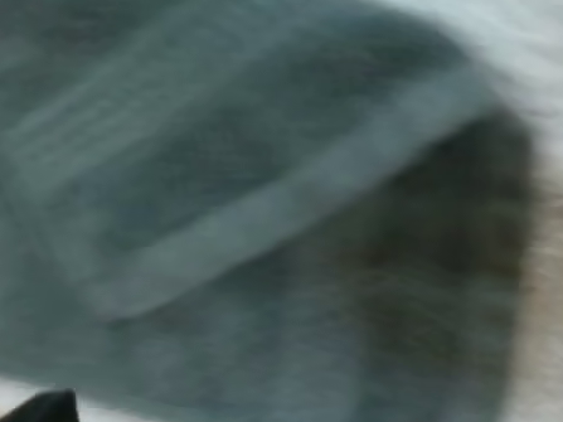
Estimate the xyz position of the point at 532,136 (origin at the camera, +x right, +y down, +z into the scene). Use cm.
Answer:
(6.9, -2.1, 21.1)

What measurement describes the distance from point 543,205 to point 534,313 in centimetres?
3.1

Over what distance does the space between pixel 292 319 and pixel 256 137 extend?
5.7 centimetres

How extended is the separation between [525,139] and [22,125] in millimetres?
156

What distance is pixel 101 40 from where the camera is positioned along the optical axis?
241 mm

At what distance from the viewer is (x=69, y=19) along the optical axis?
0.242m

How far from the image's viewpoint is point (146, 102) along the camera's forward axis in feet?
0.786

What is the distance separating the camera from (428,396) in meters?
0.228

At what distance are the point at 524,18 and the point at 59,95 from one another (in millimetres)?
142

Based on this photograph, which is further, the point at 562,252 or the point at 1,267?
the point at 1,267

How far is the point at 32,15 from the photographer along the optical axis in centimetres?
24.6

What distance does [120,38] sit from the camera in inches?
9.40

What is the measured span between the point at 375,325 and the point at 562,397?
0.058 meters

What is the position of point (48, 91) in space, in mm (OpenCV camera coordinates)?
(-73, -37, 248)

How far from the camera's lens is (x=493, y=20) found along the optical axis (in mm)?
213

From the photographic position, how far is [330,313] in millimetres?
233

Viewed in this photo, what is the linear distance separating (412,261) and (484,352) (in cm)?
3.4

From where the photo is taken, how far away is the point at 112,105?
0.796ft

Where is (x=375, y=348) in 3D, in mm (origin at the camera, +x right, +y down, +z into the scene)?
(29, 42, 231)
